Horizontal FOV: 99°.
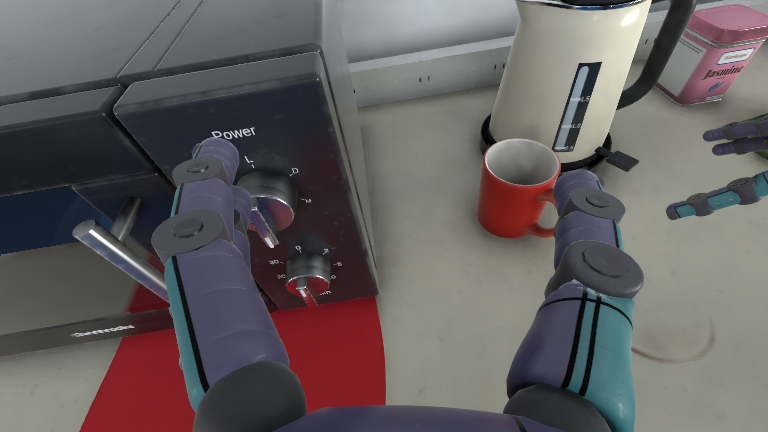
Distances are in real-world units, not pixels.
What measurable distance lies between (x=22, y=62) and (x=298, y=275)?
9.32 inches

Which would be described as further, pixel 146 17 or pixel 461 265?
pixel 461 265

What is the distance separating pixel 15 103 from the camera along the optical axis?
18.7 cm

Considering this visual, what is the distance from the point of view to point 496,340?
1.088 ft

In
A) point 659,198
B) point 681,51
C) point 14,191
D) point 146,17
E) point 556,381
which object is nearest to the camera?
point 556,381

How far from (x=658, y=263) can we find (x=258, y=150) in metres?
0.43

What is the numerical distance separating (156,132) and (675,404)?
1.449 ft

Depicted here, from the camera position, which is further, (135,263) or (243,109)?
(135,263)

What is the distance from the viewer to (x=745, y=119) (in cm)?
49.3

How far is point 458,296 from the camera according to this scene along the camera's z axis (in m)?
0.37

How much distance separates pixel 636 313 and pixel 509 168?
0.665ft

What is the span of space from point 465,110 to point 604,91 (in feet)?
0.81

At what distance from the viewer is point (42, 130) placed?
0.565ft

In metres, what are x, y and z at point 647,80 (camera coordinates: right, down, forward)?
(0.349, -0.180, 0.434)

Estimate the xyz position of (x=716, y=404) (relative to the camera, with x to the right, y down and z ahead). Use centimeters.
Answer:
(28.3, 16.0, 27.9)

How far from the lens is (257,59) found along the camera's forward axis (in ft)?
0.62

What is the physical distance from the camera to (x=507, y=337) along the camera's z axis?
0.33 m

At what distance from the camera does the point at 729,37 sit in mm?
446

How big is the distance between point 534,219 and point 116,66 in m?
0.39

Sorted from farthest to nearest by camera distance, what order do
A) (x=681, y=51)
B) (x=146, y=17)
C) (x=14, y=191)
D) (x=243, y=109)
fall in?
(x=681, y=51) → (x=146, y=17) → (x=14, y=191) → (x=243, y=109)

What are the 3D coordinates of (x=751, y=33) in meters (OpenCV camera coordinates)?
(0.497, -0.247, 0.443)

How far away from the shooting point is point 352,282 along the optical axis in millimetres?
331

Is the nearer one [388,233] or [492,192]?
[492,192]
